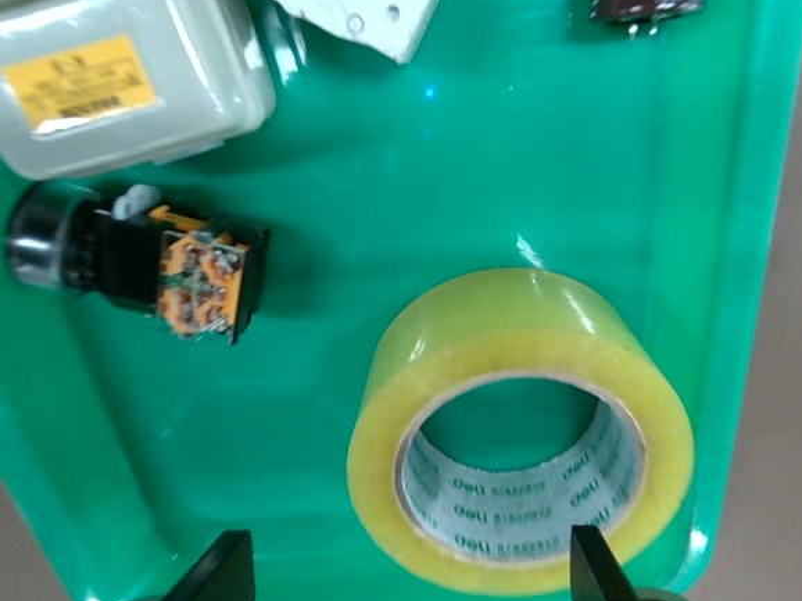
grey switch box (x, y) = (125, 79)
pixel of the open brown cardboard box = Open brown cardboard box not visible.
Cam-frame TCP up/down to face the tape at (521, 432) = Up.
